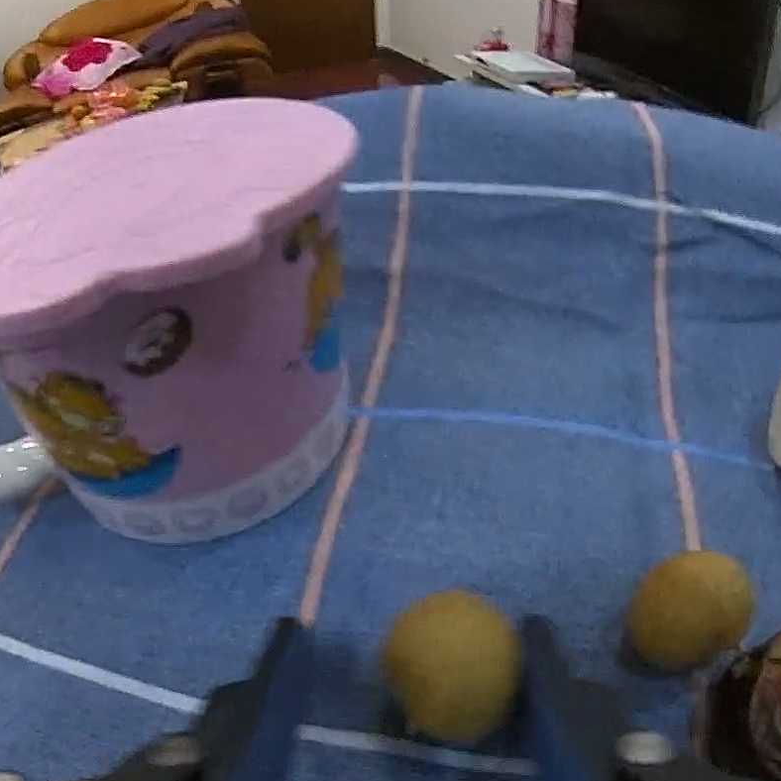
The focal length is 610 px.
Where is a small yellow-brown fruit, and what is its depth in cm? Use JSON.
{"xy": [451, 656], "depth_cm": 10.2}
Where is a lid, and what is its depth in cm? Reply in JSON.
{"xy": [165, 195], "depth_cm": 9.6}
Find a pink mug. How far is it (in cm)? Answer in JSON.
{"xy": [148, 285], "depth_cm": 8.3}
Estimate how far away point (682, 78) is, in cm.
121.8
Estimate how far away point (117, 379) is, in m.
0.10
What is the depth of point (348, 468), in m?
0.16
